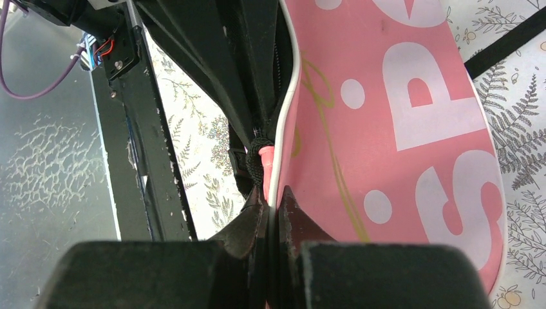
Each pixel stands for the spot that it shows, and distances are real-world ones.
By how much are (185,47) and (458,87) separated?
21.4 centimetres

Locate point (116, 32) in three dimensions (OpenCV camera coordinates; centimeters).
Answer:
(-27.0, -21.3, 46.8)

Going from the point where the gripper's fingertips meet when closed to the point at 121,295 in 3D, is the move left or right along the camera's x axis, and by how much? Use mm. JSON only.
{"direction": "left", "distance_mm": 16}

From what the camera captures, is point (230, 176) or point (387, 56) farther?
point (230, 176)

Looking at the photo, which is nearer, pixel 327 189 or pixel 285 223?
pixel 285 223

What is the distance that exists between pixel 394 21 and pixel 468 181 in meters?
0.130

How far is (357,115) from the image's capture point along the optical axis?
0.176 metres

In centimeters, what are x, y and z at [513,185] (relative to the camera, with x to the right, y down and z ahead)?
(19.7, 2.3, 22.8)

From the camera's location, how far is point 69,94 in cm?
51.4

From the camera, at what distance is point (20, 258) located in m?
0.498

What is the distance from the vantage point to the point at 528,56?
0.237m

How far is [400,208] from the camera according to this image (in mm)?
175

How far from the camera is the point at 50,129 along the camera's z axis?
0.524 meters

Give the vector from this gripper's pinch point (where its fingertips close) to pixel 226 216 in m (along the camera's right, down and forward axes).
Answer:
(-0.059, 0.053, 0.187)

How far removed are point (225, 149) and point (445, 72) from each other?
9.69 inches

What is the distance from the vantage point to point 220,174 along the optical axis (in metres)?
0.350

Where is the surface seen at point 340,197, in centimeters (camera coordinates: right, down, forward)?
(3.7, 2.3, 15.9)

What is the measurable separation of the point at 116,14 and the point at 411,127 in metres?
0.506

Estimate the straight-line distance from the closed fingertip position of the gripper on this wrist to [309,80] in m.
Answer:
0.068

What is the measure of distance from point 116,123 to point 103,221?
0.506 ft

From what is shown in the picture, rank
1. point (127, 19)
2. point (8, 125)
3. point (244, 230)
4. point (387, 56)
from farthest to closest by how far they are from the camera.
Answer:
1. point (8, 125)
2. point (127, 19)
3. point (387, 56)
4. point (244, 230)

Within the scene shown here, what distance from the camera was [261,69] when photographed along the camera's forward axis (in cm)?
10.7

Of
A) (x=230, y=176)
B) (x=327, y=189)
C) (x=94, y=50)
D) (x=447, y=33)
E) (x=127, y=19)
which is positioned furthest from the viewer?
(x=94, y=50)

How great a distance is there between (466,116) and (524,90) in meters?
0.069

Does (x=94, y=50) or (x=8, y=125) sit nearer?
(x=94, y=50)

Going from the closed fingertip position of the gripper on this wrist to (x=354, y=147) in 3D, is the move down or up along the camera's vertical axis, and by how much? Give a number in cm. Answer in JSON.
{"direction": "up", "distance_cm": 2.4}

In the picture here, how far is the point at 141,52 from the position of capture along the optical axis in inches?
17.61
